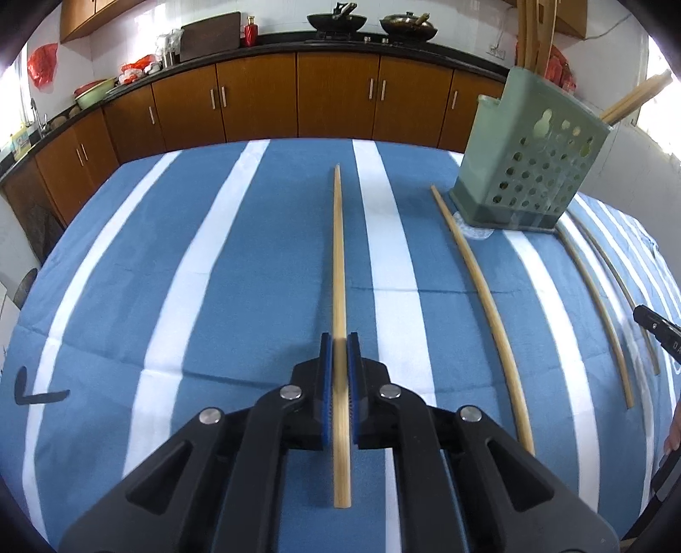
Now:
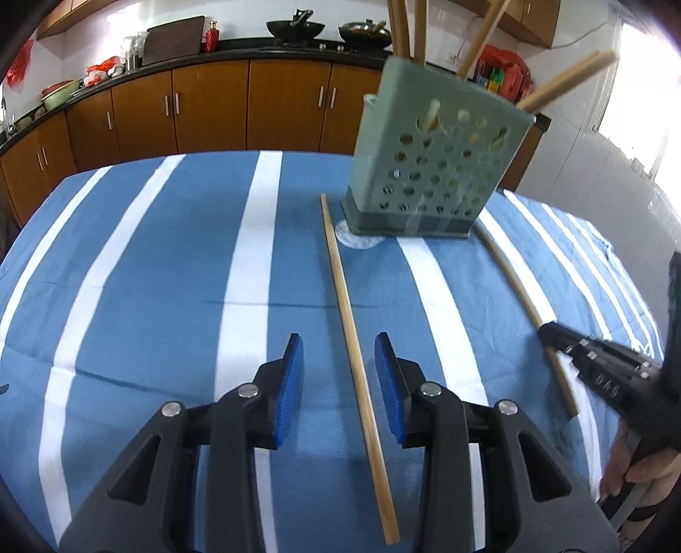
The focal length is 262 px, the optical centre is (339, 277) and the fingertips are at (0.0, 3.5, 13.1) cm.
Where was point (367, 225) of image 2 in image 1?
[481, 217]
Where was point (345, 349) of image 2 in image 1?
[489, 331]
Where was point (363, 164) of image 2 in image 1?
[480, 161]
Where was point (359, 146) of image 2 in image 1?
[472, 144]
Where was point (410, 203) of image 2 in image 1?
[517, 199]
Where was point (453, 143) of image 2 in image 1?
[556, 148]
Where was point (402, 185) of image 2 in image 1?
[514, 182]
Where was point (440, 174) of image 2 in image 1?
[543, 174]
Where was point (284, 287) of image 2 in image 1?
[427, 274]
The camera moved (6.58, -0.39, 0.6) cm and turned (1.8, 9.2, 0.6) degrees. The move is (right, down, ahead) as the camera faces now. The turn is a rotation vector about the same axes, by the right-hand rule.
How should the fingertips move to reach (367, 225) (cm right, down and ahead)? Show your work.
Match in image 1: (481, 217)
Lens distortion: too large to triangulate
Depth: about 21.1 cm
Right of the camera = (x - centre x) * depth / focal length = (367 - 339) * 21.1 / 262 = 2.3 cm
Down from the camera = (y - centre y) * depth / focal length = (225 - 277) * 21.1 / 262 = -4.2 cm
From the fingertips = (right, down, depth) - fingertips = (2.3, -4.2, 21.1) - (0.0, 3.5, 13.1) = (2.3, -7.7, 8.0) cm
Is that point where the fingertips would close? no
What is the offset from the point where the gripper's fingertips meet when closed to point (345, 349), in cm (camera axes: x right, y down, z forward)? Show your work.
Match in image 1: (489, 331)
Lens distortion: too large to triangulate
Depth: about 14.4 cm
Right of the camera = (x - centre x) * depth / focal length = (345 - 339) * 14.4 / 262 = 0.3 cm
Down from the camera = (y - centre y) * depth / focal length = (349 - 277) * 14.4 / 262 = 4.0 cm
From the fingertips = (right, down, depth) - fingertips = (0.3, 4.0, 14.4) - (0.0, 3.5, 13.1) = (0.3, 0.5, 1.3) cm
Is that point where the fingertips would close? maybe
